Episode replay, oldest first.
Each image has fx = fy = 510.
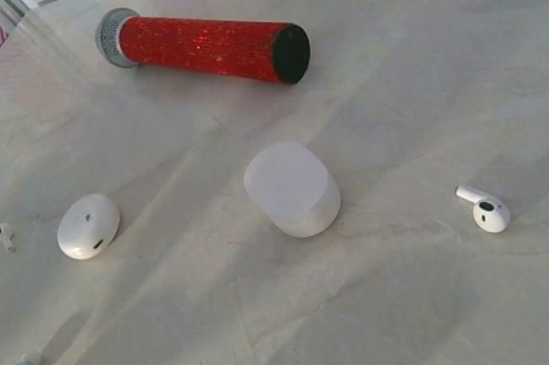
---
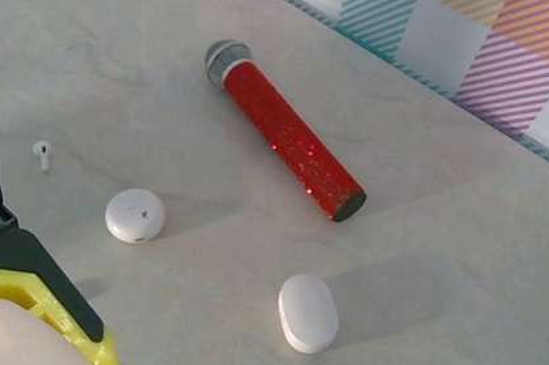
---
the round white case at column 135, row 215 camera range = 422 millimeters
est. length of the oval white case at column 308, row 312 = 61 millimeters
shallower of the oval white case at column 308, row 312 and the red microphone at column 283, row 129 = the oval white case
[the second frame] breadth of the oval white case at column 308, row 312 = 43 millimeters
